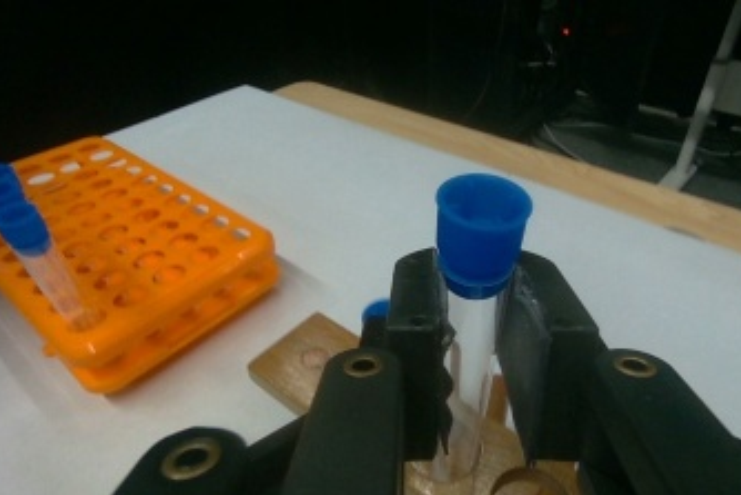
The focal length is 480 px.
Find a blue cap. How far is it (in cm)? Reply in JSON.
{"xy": [484, 205], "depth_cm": 7.8}
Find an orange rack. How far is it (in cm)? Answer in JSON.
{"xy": [169, 260], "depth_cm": 27.8}
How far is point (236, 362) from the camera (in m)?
0.281
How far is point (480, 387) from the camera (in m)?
0.094
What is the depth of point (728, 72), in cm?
140.3
